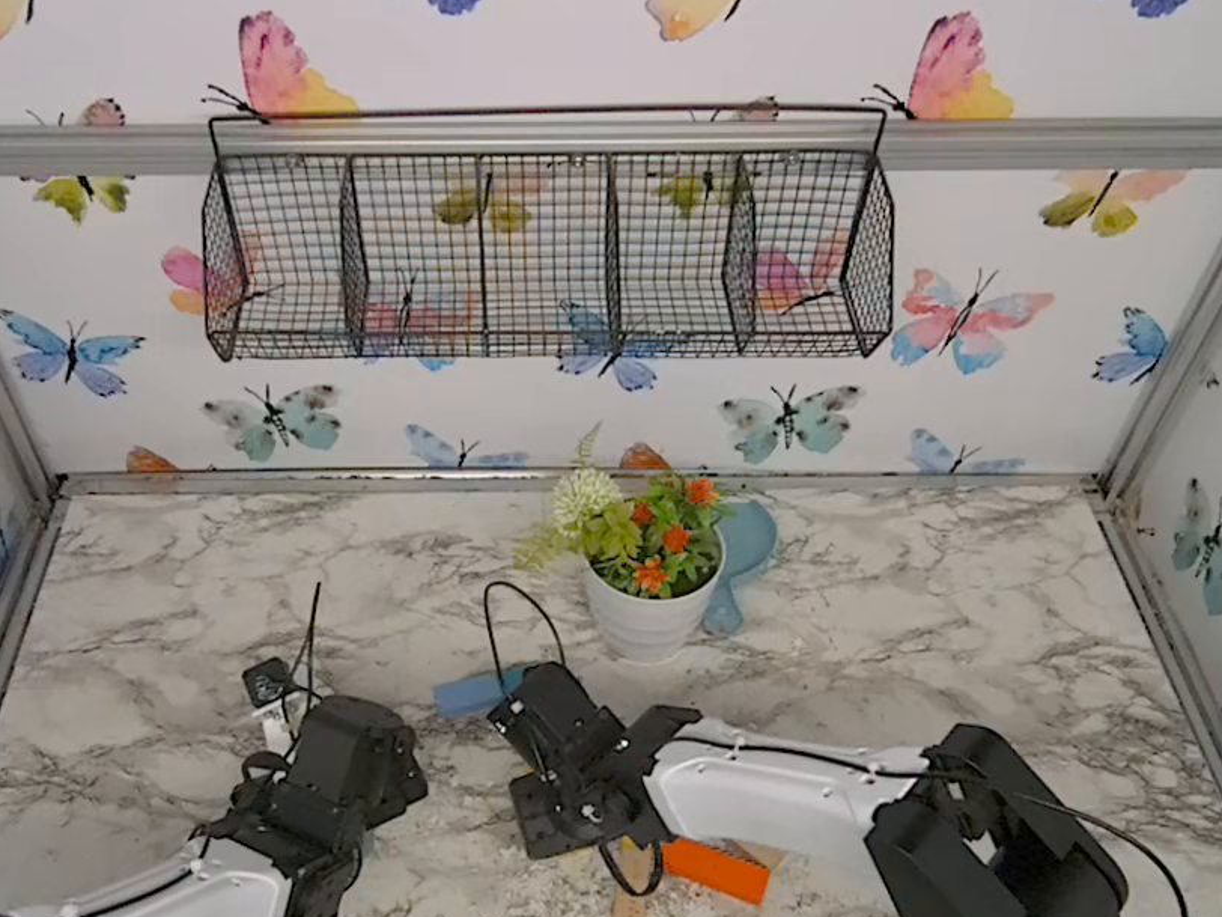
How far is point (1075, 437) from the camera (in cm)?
123.7
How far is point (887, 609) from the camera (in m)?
1.139
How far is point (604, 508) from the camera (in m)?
0.974
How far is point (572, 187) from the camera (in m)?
0.963
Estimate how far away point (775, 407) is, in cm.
121.2
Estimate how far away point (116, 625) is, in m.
1.116
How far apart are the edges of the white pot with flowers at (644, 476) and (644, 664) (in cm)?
19.5
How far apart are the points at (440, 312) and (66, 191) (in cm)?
35.3
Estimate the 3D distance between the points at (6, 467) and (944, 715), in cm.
98.6
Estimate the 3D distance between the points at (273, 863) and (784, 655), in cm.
60.3
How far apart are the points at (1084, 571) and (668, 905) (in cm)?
58.5
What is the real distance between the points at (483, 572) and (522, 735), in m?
0.402
